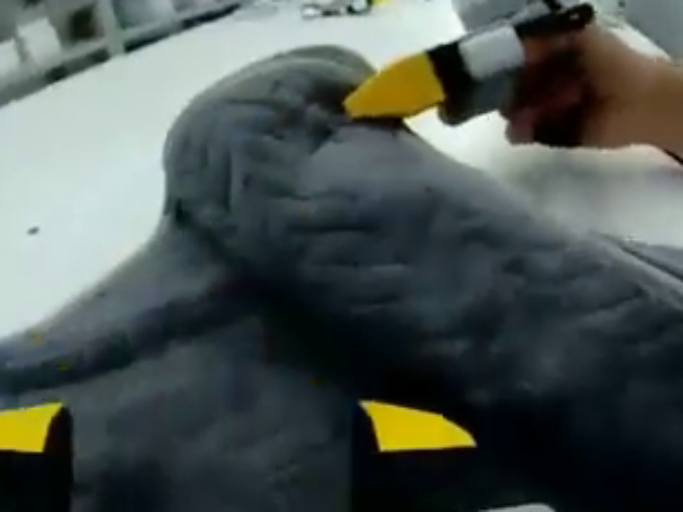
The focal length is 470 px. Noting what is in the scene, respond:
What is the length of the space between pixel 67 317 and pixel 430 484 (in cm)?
17.4

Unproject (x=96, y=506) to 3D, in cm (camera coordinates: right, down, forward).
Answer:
(-7.3, 8.6, 12.5)

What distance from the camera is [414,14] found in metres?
0.941

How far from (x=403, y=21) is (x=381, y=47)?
27.0cm

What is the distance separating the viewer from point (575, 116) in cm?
27.3

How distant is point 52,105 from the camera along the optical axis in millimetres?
637

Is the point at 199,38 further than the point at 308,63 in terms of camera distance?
Yes

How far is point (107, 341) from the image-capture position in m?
0.178

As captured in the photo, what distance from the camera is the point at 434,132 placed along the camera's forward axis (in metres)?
0.371

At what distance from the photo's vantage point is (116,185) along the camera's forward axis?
13.36 inches

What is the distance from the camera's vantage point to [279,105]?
0.197 meters

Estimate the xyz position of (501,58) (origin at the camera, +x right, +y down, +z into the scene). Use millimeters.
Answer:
(85, -92, 212)

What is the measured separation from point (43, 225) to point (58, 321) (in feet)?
0.483

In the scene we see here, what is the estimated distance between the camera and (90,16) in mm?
2408

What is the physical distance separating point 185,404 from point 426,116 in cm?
32.5

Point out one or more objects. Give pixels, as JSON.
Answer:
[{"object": "towel", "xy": [463, 337]}]

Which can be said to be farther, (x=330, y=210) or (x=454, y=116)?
(x=454, y=116)

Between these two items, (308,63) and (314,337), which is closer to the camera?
(314,337)
